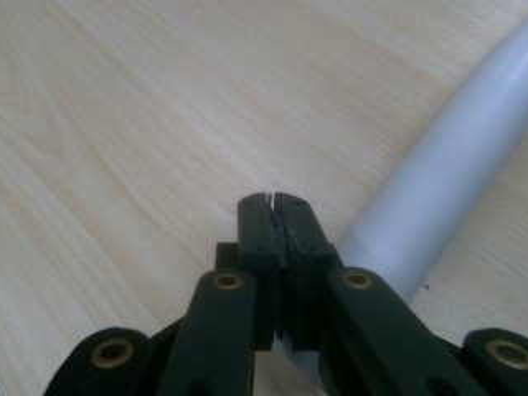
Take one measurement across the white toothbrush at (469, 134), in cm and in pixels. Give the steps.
Actual size ≈ 2.6 cm
Edge pixels: (440, 113), (503, 159)
Size in the image = √((503 - 440)² + (159 - 113)²) = 78 px
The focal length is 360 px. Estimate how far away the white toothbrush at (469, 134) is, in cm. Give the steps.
Distance from the camera = focal length · actual size / size in the image = 360 · 2.6 / 78 = 12.0 cm
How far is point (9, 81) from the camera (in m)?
0.169
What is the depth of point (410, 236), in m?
0.095
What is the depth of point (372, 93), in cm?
14.4
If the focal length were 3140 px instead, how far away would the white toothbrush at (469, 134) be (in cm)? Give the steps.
Distance from the camera = focal length · actual size / size in the image = 3140 · 2.6 / 78 = 104.7 cm
